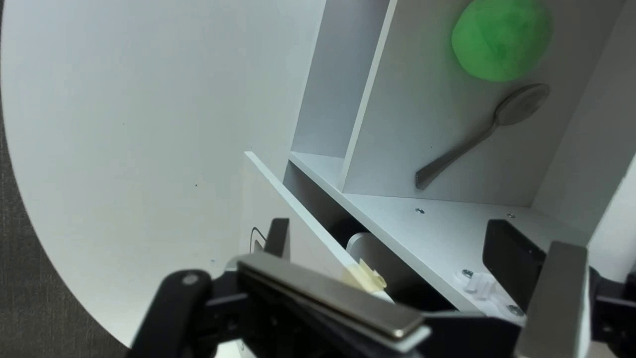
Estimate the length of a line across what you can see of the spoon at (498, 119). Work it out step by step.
True size: about 15.9 cm
Edges: (414, 178), (548, 85)
Size in pixels = sqrt((548 - 414)^2 + (178 - 85)^2) = 163 px
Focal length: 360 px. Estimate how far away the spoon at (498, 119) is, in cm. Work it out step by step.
Depth = focal length * true size / size in pixels = 360 * 15.9 / 163 = 35.1 cm
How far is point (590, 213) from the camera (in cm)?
36.8
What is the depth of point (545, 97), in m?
0.351
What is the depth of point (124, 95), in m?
0.364
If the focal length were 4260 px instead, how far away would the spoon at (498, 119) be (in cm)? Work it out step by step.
Depth = focal length * true size / size in pixels = 4260 * 15.9 / 163 = 415.5 cm
